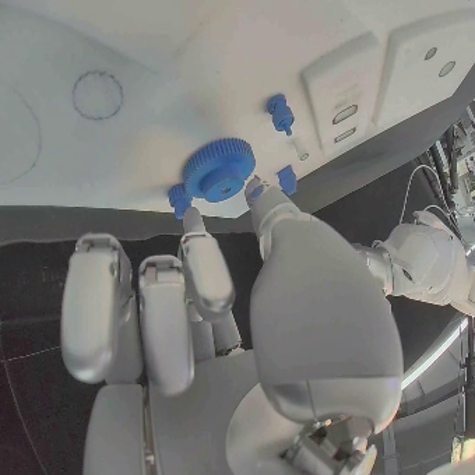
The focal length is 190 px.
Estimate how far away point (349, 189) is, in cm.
51.5
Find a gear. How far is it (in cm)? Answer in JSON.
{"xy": [215, 168], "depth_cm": 13.5}
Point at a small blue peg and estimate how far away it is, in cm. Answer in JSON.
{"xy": [281, 113], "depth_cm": 10.6}
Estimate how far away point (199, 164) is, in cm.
12.6
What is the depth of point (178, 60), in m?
0.063
